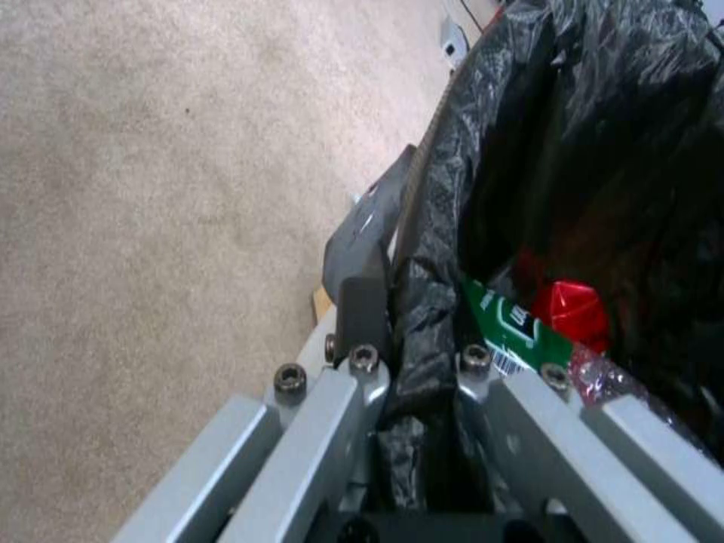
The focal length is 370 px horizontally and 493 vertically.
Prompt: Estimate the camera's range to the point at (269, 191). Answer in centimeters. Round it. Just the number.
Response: 61

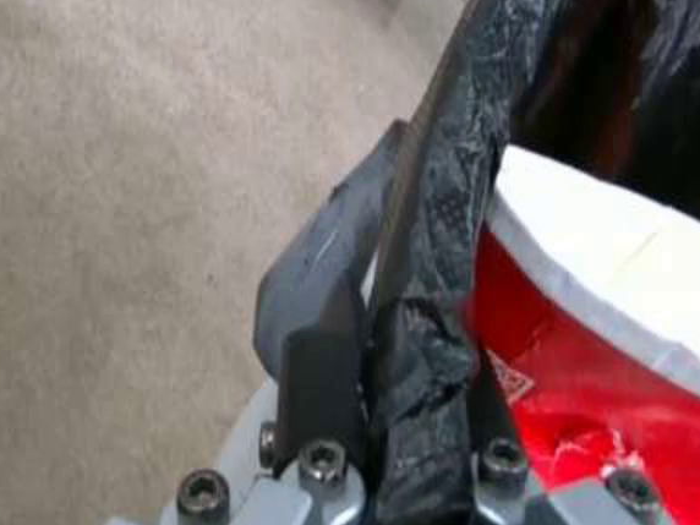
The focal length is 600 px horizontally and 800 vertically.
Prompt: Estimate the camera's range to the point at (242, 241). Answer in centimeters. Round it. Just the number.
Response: 78

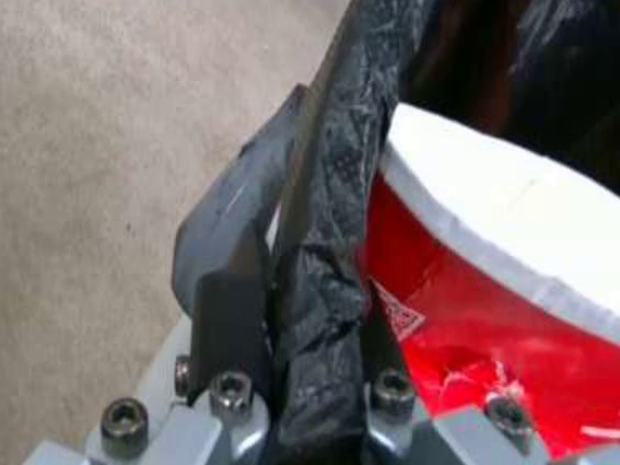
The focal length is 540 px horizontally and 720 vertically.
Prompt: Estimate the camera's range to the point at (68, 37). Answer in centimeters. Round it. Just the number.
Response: 75

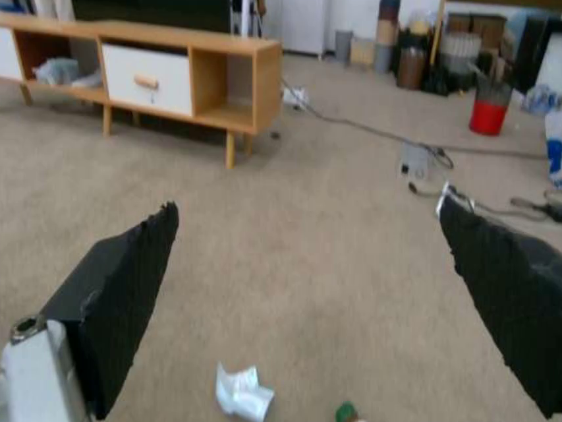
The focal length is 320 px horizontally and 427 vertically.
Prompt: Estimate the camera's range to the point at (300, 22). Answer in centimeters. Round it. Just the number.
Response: 381

